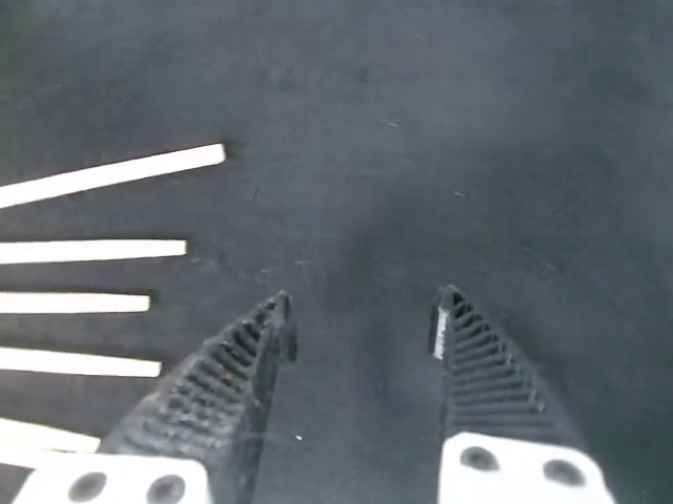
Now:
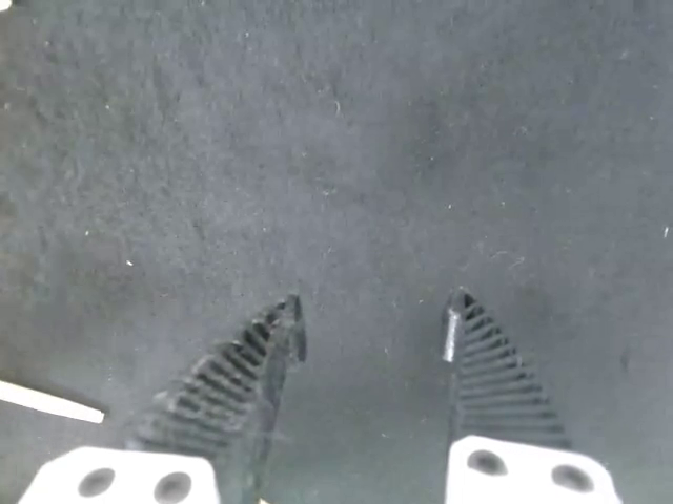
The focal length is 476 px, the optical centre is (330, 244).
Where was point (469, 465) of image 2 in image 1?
on the gripper
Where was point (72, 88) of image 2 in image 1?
[272, 246]
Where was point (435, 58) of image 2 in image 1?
[666, 220]
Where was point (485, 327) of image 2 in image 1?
on the gripper
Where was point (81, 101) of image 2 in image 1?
[279, 259]
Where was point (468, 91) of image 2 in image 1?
out of view
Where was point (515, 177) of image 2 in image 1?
out of view
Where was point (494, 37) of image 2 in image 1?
out of view
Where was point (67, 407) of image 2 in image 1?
out of view
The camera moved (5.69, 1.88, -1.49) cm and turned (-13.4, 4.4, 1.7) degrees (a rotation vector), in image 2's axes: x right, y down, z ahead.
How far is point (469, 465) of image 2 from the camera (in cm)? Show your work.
Match in image 1: it moves with the camera, so can't triangulate
Estimated depth ≈ 7.5 cm
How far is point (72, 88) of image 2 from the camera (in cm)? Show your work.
Match in image 1: (272, 246)
Lens distortion: small
Without the rotation = (272, 246) rotated by (13.4, -4.4, -1.7) degrees = (231, 134)
Disparity in x = 231 − 72 = 159 px
Pixels from centre = 231 − 330 = -99 px
Depth = (focal length × move right − pixels from centre × move ahead) / disparity = (476 × 5.69 − (-99) × (-1.49)) / 159 = (2708.44 − 147.51) / 159 = 2560.93 / 159 = 16.1 cm
